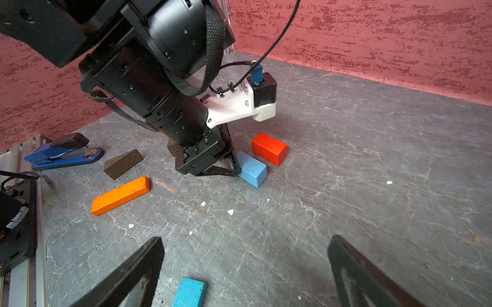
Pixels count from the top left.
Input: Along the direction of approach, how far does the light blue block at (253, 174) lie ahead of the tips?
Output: 16 cm in the pointing direction.
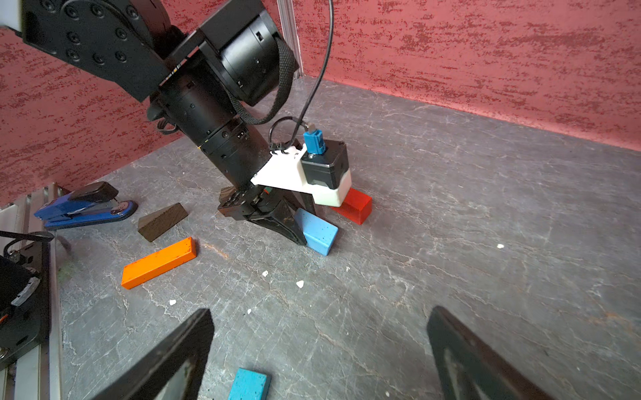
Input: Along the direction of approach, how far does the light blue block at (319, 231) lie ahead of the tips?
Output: 17 cm in the pointing direction.
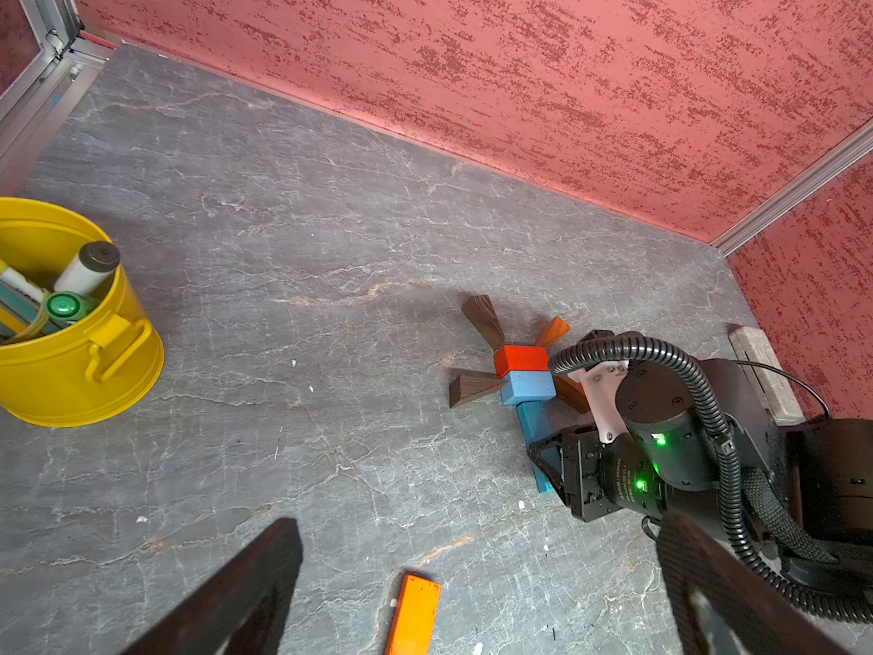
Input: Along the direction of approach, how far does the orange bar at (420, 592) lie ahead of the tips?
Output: 11 cm in the pointing direction.
